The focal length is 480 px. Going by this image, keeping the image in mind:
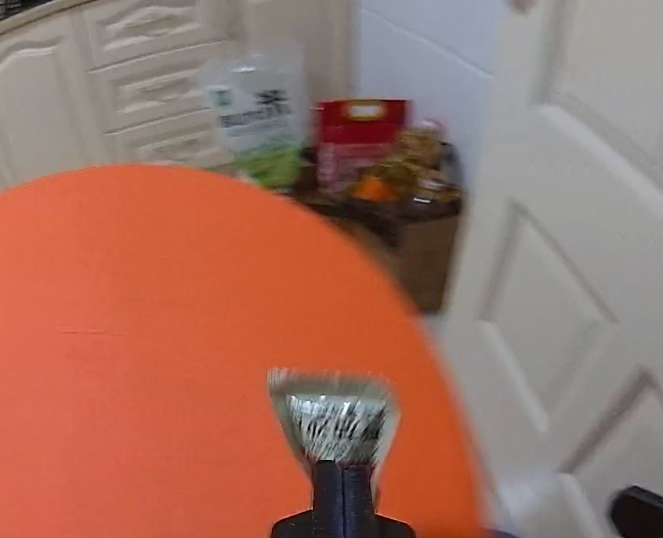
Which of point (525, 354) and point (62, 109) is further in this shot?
point (62, 109)

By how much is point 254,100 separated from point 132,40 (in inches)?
17.51

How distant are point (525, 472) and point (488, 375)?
204 mm

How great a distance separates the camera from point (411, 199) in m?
1.156

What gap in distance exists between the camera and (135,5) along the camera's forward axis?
1.280 metres

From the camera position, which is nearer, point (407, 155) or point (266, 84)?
point (407, 155)

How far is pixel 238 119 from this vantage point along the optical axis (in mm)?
1540

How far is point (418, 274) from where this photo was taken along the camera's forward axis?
1211 mm

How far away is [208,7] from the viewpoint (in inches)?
53.62

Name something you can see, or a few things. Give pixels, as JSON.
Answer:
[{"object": "round orange table", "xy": [22, 395]}, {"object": "small silver printed wrapper", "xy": [335, 415]}]

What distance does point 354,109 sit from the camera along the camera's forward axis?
1311 mm

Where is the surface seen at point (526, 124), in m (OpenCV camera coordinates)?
(0.270, -0.212, 0.649)

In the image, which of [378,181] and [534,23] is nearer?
[534,23]

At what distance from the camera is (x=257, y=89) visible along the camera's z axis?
4.912 ft

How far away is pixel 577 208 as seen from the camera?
575 millimetres

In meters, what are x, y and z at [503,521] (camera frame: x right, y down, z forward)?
(0.362, 0.513, 0.893)

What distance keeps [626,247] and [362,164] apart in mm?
910

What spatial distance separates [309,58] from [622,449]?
4.821ft
